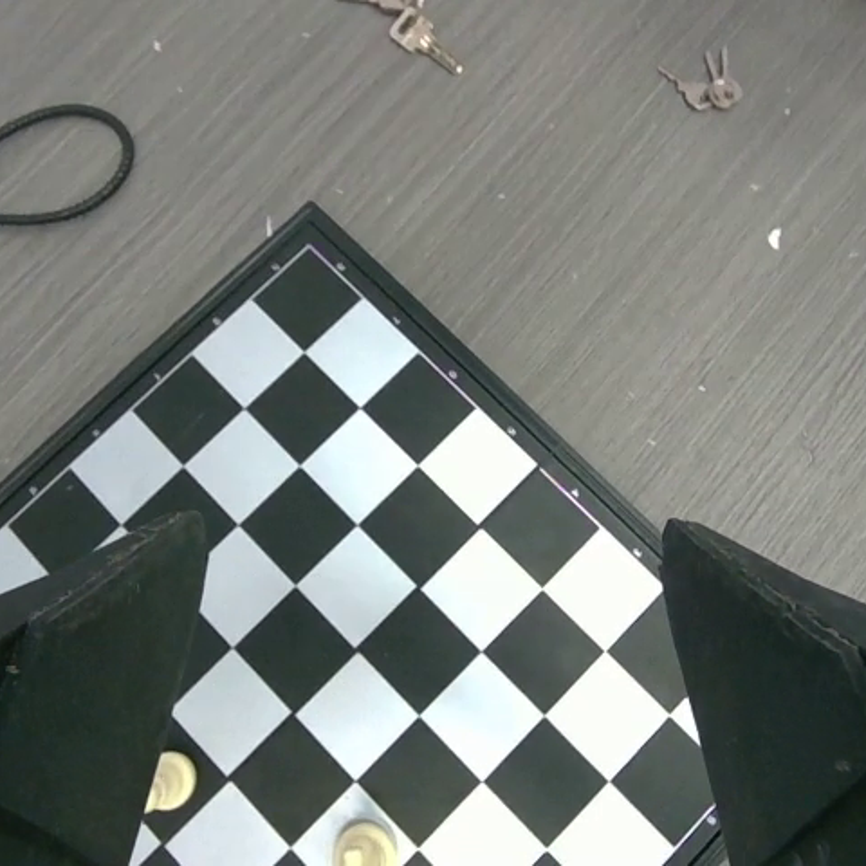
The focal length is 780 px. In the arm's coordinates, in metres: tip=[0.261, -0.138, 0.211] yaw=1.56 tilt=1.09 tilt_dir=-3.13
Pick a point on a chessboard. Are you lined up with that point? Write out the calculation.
Chessboard: pixel (435, 681)
Where the gripper would land if lowered vertically: (453, 573)
Error right in the picture ≈ -0.008 m
Error up in the picture ≈ -0.043 m
Picture right, in the arm's axes = (cos(yaw), sin(yaw)) = (cos(1.56), sin(1.56)) = (0.011, 1.000)
Picture up, in the arm's axes = (-sin(yaw), cos(yaw)) = (-1.000, 0.011)
Move = error right × picture right + error up × picture up = -0.008 × (0.011, 1.000) + (-0.043) × (-1.000, 0.011) = (0.043, -0.008) m
New position = tip + move = (0.261, -0.138) + (0.043, -0.008) = (0.304, -0.146) m
Length of the move = √(0.043² + (-0.008)²) = 0.044 m
Lined up (within 0.02 m)? 0.044 ≥ 0.02, so no
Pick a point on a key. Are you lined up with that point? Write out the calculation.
Key: pixel (424, 44)
Where the gripper would land if lowered vertically: (453, 573)
Error right in the picture ≈ -0.015 m
Error up in the picture ≈ 0.264 m
Picture right, in the arm's axes = (cos(yaw), sin(yaw)) = (cos(1.56), sin(1.56)) = (0.011, 1.000)
Picture up, in the arm's axes = (-sin(yaw), cos(yaw)) = (-1.000, 0.011)
Move = error right × picture right + error up × picture up = -0.015 × (0.011, 1.000) + 0.264 × (-1.000, 0.011) = (-0.264, -0.012) m
New position = tip + move = (0.261, -0.138) + (-0.264, -0.012) = (-0.003, -0.150) m
Length of the move = √((-0.264)² + (-0.012)²) = 0.264 m
Lined up (within 0.02 m)? 0.264 ≥ 0.02, so no
